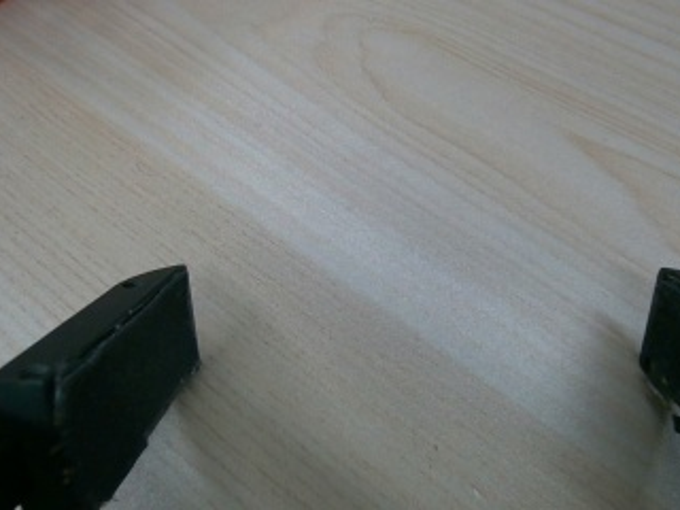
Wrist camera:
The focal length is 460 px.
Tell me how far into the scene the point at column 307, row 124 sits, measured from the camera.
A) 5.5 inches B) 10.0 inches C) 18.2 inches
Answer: A
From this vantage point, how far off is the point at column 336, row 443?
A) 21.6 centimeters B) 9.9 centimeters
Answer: B
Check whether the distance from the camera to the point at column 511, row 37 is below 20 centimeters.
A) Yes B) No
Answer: A
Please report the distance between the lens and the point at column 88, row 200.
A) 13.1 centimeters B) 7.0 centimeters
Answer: A
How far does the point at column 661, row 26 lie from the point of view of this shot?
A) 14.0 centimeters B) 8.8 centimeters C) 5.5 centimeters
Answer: A
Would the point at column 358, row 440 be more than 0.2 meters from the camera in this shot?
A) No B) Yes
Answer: A
